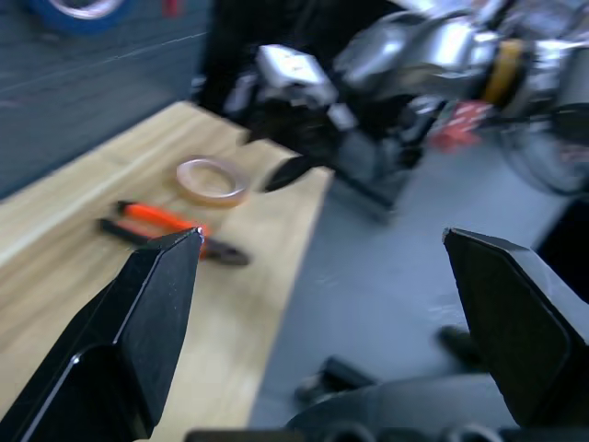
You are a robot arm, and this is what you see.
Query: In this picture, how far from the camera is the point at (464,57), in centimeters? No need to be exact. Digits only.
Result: 28
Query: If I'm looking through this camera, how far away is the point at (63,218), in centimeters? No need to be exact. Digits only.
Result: 35
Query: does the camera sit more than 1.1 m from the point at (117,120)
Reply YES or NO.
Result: NO
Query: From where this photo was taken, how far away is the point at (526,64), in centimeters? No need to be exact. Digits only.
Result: 28
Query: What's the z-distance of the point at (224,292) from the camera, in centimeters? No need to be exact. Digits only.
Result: 35
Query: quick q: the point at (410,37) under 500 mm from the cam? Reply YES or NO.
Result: YES
